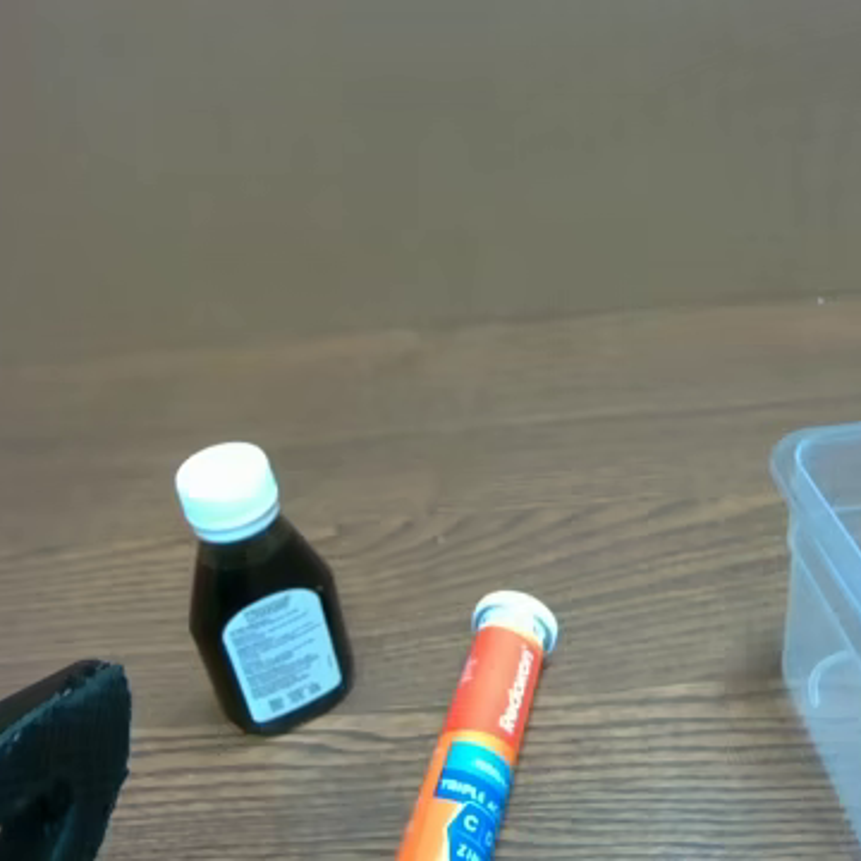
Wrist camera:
Query: From the gripper's perspective, how far above or below its aim is the orange tube at (x=465, y=788)? Give it in m. Digits only. Count up as positive.
Result: -0.130
Query: How far forward along the approach axis does the orange tube at (x=465, y=788) sit relative to the gripper's fingertips? Give it in m. Digits only.
Result: 0.095
Query: How far is it, along the gripper's heading, from the fingertips to the white cap at (x=226, y=486)? Give it in m. Digits only.
Result: 0.147
